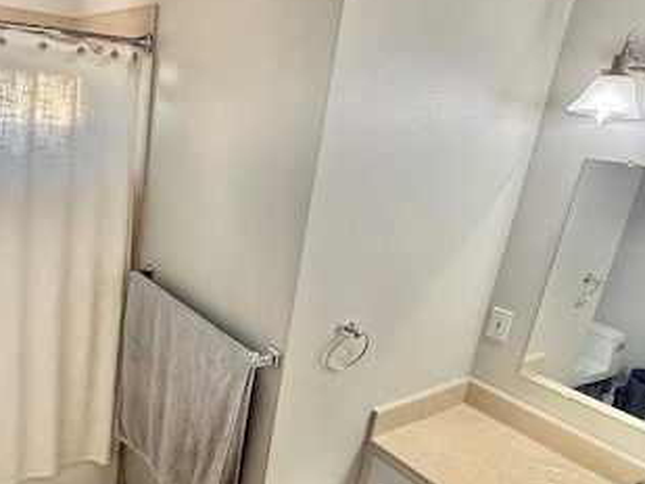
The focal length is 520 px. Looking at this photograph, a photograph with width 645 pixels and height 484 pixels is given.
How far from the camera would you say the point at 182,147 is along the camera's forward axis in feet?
5.30

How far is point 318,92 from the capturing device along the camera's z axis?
4.00 ft

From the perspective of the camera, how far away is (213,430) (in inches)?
56.4

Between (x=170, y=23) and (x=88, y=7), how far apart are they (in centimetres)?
64

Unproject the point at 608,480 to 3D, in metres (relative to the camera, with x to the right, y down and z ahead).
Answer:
(0.78, 0.70, 1.72)

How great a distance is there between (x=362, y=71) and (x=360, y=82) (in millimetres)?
22

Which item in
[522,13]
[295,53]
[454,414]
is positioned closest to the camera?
[295,53]

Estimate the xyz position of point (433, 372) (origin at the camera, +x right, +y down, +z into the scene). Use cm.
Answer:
(33, 44, 182)

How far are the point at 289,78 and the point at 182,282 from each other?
2.45 feet

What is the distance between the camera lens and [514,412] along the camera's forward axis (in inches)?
74.0

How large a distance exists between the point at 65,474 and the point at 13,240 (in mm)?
1084

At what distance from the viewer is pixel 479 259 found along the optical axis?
71.9 inches

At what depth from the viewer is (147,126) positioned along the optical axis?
5.75ft

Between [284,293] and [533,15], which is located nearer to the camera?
[284,293]

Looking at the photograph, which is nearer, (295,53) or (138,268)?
(295,53)

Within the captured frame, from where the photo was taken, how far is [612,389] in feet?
5.80

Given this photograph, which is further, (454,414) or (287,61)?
(454,414)

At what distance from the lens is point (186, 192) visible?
5.30 ft

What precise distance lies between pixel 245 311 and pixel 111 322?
2.23ft

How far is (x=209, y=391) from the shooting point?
1426mm

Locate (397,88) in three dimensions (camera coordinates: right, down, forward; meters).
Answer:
(0.15, -0.36, 1.35)

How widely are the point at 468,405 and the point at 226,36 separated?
4.86 ft

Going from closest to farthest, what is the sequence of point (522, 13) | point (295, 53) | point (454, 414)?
point (295, 53) → point (522, 13) → point (454, 414)
